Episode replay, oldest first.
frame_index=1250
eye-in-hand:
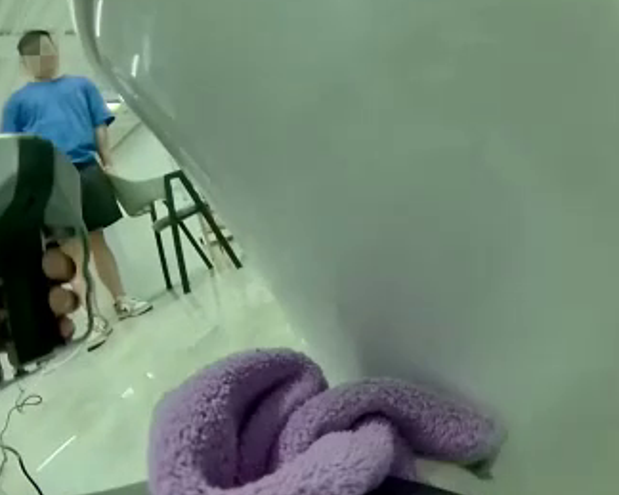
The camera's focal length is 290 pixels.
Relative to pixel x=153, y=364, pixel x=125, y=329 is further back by 476 millimetres.
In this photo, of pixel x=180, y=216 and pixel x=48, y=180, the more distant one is pixel x=180, y=216.
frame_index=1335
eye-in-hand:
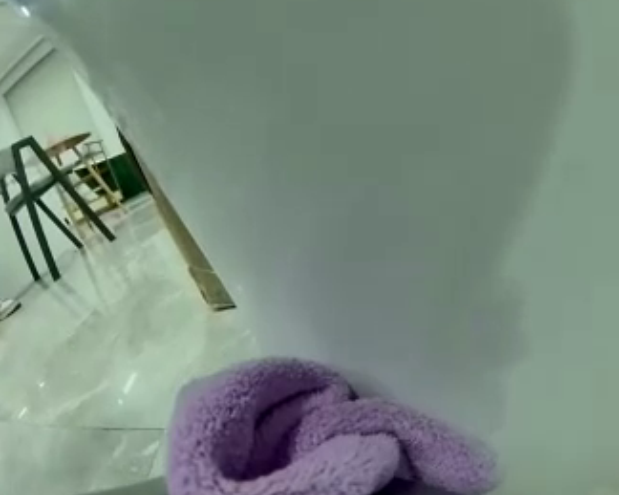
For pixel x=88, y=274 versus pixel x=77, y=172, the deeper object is pixel x=77, y=172.
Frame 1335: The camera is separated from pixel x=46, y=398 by 356 millimetres.
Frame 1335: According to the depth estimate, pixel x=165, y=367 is 370 millimetres from the camera.
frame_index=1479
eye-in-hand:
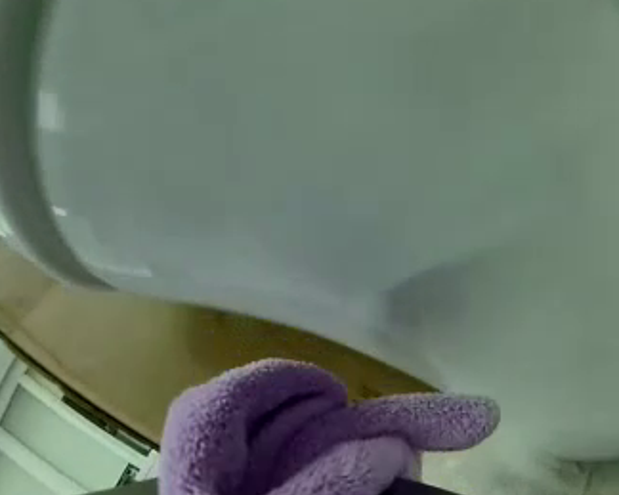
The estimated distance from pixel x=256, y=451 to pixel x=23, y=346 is 364 millimetres.
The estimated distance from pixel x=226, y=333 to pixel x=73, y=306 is 186 millimetres.
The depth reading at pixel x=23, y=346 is 233 millimetres.
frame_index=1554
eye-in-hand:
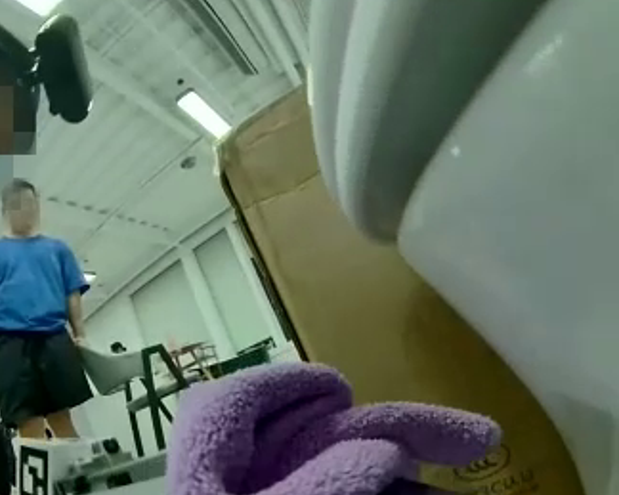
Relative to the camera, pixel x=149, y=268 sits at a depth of 4734 millimetres.
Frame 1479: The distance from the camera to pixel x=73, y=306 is 268 millimetres.
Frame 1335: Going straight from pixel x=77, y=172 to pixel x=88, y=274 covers 2670 millimetres.
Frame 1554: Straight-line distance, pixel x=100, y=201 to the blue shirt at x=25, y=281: 2727 millimetres.
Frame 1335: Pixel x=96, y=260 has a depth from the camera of 1089 millimetres.
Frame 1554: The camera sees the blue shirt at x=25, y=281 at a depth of 931 millimetres.
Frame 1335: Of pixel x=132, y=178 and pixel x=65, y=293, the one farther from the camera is pixel x=132, y=178.
